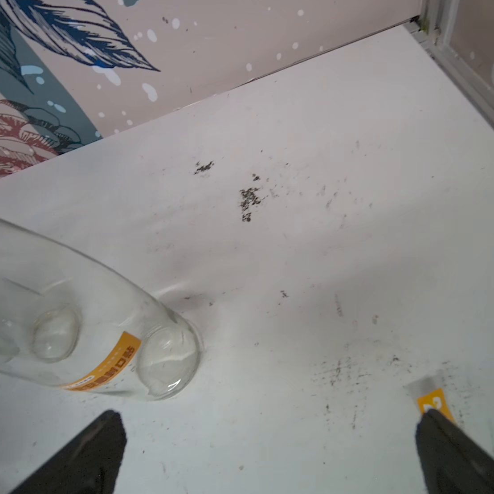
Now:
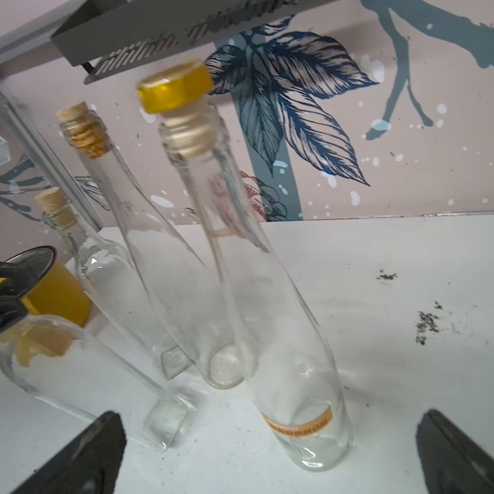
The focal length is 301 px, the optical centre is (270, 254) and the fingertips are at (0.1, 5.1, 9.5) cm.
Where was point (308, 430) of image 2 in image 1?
[112, 370]
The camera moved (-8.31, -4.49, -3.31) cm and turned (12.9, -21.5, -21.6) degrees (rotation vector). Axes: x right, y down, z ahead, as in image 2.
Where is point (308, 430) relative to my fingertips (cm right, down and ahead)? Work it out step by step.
Same point in image 1: (112, 370)
Lens distortion: small
Without the rotation = (112, 370) rotated by (-12.9, 21.5, 21.6) degrees = (187, 386)
Disparity in x = 187 - 308 = -121 px
Pixels from centre = 187 - 270 = -83 px
Depth = (focal length * move right - pixels from centre * move ahead) / disparity = (301 * (-8.31) - (-83) * (-3.31)) / (-121) = (-2501.31 - 274.73) / (-121) = -2776.04 / (-121) = 22.9 cm
Right of the camera ~ 2.9 cm
Down from the camera ~ 12.5 cm
Offset = (right, down, depth) - fingertips = (2.9, 12.5, 22.9) - (0.1, 5.1, 9.5) = (2.8, 7.4, 13.4) cm
If I closed now, would that point be between the fingertips? no
